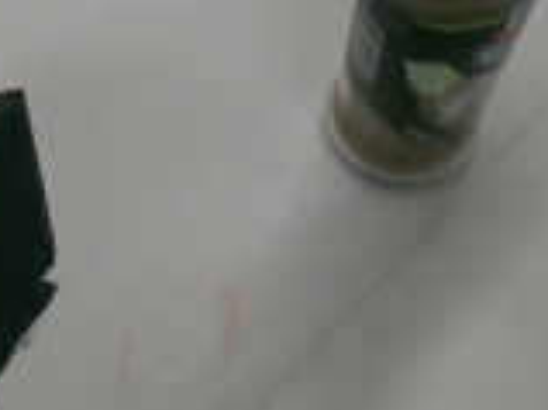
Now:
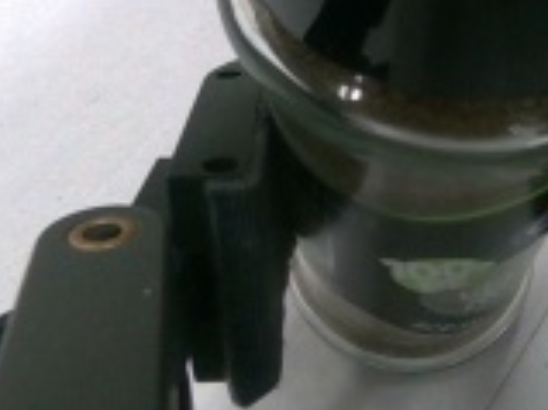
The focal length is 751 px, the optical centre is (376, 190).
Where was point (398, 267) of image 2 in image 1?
[411, 68]
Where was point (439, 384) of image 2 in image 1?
[410, 199]
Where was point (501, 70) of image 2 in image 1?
out of view
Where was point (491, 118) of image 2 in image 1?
out of view
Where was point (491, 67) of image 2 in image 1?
out of view
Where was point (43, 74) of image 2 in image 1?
out of view
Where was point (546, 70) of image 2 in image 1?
out of view
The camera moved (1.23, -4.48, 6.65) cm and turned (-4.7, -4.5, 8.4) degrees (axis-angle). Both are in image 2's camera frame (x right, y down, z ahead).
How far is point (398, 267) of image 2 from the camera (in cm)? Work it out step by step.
Same point in image 1: (411, 68)
Lens distortion: small
With the camera's turn undone = (411, 68) rotated by (4.7, 4.5, -8.4) degrees = (448, -5)
Disparity in y = -5 − 267 = -272 px
Pixels from centre = -5 − 190 = -195 px
Depth = (focal length × move down − pixels from centre × move ahead) ÷ disparity = (751 × (-4.48) − (-195) × 6.65) ÷ (-272) = (-3364.48 − (-1296.75)) ÷ (-272) = -2067.73 ÷ (-272) = 7.6 cm
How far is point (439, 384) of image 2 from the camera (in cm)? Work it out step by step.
Same point in image 1: (410, 199)
Lens distortion: small
With the camera's turn undone = (410, 199) rotated by (4.7, 4.5, -8.4) degrees = (466, 128)
Disparity in y = 128 − 384 = -256 px
Pixels from centre = 128 − 190 = -62 px
Depth = (focal length × move down − pixels from centre × move ahead) ÷ disparity = (751 × (-4.48) − (-62) × 6.65) ÷ (-256) = (-3364.48 − (-412.3)) ÷ (-256) = -2952.18 ÷ (-256) = 11.5 cm
